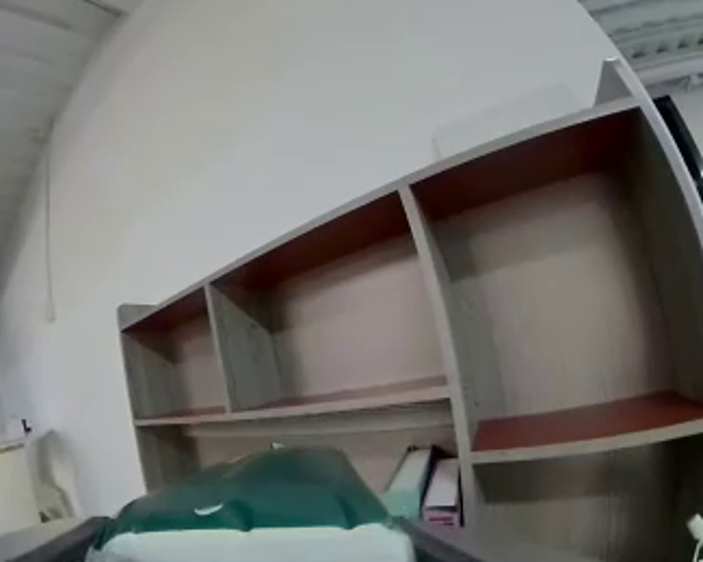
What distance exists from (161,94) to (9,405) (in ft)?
9.647

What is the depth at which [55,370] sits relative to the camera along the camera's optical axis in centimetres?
107.4

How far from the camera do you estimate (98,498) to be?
804 millimetres

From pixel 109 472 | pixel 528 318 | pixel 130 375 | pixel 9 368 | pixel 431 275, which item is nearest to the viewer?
pixel 431 275

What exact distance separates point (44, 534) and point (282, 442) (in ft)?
1.762

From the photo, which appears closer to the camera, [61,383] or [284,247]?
[284,247]

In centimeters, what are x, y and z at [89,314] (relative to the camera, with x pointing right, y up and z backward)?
(-91.0, -7.6, -91.3)

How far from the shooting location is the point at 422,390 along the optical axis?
322mm

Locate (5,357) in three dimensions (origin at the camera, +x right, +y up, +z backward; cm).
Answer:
(-296.3, -50.0, -176.0)

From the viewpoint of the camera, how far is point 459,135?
46.1 centimetres

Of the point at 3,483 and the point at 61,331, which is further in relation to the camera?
the point at 61,331

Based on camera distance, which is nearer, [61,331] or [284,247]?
[284,247]

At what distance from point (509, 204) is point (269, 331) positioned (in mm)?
410

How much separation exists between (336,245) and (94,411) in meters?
1.071

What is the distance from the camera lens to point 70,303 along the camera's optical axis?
3.328ft

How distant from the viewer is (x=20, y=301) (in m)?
1.496

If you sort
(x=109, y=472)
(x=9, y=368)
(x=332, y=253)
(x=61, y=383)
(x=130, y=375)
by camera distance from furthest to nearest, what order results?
(x=9, y=368) > (x=61, y=383) > (x=109, y=472) > (x=130, y=375) > (x=332, y=253)

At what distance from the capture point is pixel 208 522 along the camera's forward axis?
0.052m

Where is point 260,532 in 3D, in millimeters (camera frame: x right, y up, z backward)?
(-16, -53, -54)

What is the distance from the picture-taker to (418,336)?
465mm

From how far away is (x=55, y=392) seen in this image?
1061mm

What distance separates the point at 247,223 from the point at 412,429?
46.6 cm
